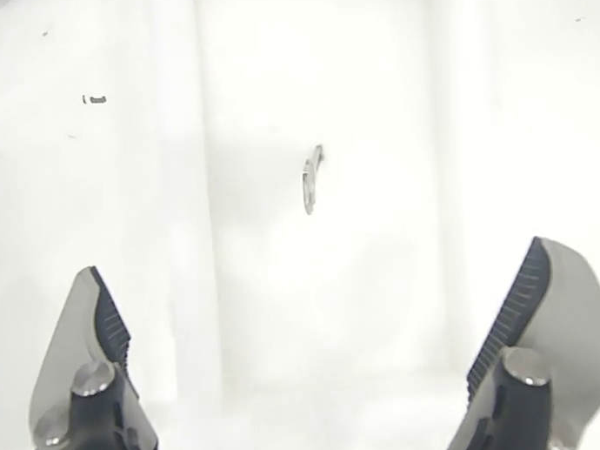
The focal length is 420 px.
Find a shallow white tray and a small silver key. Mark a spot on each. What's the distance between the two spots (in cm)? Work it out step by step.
Shallow white tray: pixel (162, 68), depth ≈ 21.3 cm
Small silver key: pixel (312, 182), depth ≈ 21.6 cm
Gap across the image ≈ 9.7 cm
Depth gap = 21.6 - 21.3 = 0.3 cm
Total distance = sqrt(gap across the image^2 + depth gap^2) = sqrt(9.7^2 + 0.3^2) = 9.7 cm
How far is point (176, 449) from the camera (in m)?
0.219
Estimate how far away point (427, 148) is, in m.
0.221
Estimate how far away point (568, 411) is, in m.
0.078
